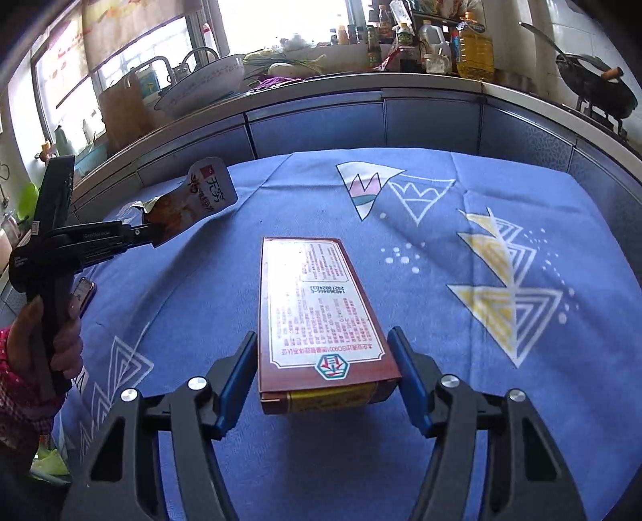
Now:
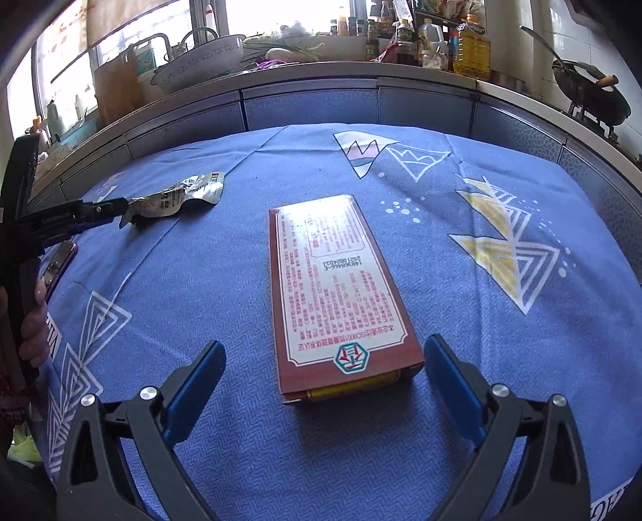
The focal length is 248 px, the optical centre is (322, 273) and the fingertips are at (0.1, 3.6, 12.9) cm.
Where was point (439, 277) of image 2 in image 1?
[432, 335]
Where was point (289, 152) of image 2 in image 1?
[293, 189]
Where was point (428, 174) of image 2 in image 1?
[430, 215]
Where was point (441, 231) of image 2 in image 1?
[440, 282]
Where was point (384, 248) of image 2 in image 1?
[381, 306]
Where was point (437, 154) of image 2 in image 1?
[441, 184]
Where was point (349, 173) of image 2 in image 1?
[351, 214]
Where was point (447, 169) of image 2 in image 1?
[450, 204]
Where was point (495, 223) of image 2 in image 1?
[496, 269]
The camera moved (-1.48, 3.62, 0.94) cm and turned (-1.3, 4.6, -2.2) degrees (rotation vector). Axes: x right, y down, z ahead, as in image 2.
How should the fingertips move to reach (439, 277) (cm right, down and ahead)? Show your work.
In image 1: (432, 335)
Lens distortion: too large to triangulate
Estimated depth: about 13.9 cm
Right of the camera: about 7.1 cm
Down from the camera: about 0.2 cm
From the fingertips = (right, down, depth) - fingertips = (7.1, 0.2, 13.9) - (0.1, 3.6, 12.9) = (7.0, -3.4, 1.0) cm
Between the fingers? no
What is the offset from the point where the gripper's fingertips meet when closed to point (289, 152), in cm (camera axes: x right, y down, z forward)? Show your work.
In image 1: (293, 189)
Lens distortion: too large to triangulate
Estimated depth: about 26.5 cm
Right of the camera: about -3.9 cm
Down from the camera: about -14.3 cm
From the fingertips = (right, down, depth) - fingertips = (-3.9, -14.3, 26.5) - (0.1, 3.6, 12.9) = (-4.0, -17.9, 13.6) cm
Between the fingers? no
